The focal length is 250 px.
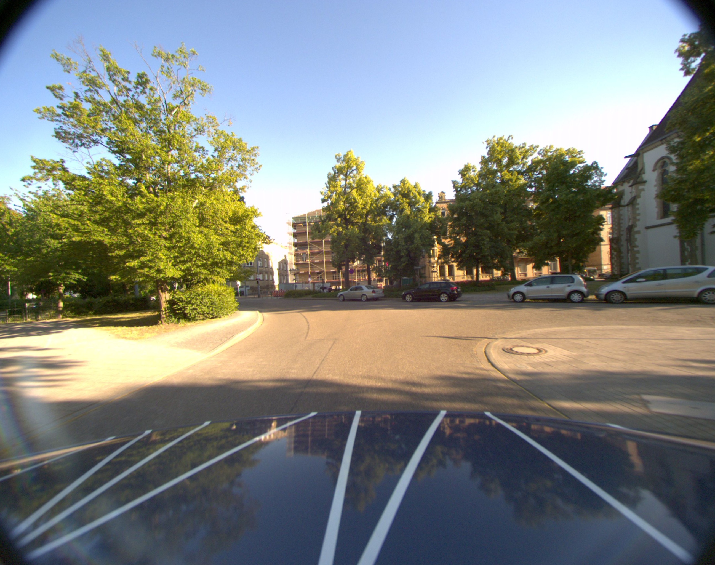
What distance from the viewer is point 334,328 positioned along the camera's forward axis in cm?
946

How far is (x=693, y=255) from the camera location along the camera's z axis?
19.4 m

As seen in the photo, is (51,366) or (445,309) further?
(445,309)

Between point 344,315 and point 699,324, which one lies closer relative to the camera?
point 699,324

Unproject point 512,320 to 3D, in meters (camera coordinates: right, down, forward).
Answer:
(5.83, 1.32, 9.54)

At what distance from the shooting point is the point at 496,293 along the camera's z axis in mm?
19943

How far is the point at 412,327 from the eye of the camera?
9054mm

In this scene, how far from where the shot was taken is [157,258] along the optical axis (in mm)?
7881

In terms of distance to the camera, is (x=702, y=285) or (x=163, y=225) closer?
(x=163, y=225)

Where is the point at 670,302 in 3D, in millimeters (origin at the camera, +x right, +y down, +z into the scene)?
(12976, 710, 10468)

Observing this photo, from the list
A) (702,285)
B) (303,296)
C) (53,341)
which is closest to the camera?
(53,341)

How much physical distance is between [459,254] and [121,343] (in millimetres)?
23029

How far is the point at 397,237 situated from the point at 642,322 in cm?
1665

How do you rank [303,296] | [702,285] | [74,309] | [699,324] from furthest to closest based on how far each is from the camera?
[303,296]
[74,309]
[702,285]
[699,324]

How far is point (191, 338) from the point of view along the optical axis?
8769 mm

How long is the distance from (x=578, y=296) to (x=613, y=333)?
6393mm

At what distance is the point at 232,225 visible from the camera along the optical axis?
18058 mm

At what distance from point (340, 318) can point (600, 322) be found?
383 inches

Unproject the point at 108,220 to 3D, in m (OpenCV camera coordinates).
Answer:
(-9.45, -2.44, 9.49)

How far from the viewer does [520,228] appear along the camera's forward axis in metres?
30.6

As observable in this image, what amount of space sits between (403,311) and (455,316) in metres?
3.14

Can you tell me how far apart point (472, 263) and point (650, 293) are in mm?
12359

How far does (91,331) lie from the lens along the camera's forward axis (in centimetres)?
1151
